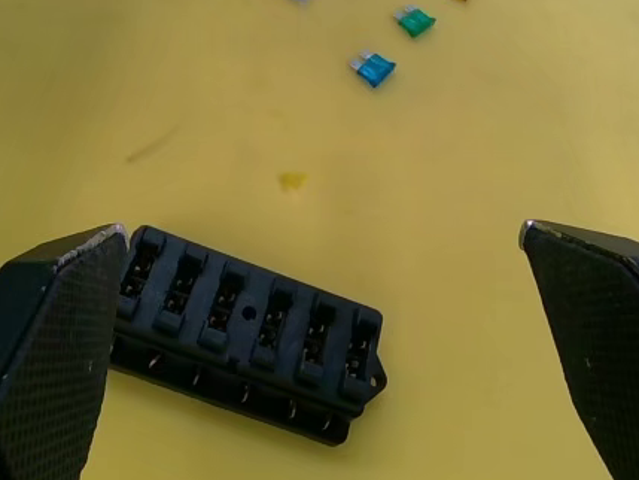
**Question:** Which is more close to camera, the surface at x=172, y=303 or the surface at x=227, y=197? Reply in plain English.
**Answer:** the surface at x=172, y=303

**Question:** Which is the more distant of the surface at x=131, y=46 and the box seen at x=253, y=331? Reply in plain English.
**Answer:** The surface at x=131, y=46, I'd say.

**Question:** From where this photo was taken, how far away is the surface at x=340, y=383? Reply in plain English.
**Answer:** Looks like 18.8 cm.

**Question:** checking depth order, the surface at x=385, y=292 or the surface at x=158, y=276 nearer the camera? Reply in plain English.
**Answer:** That would be the surface at x=158, y=276.

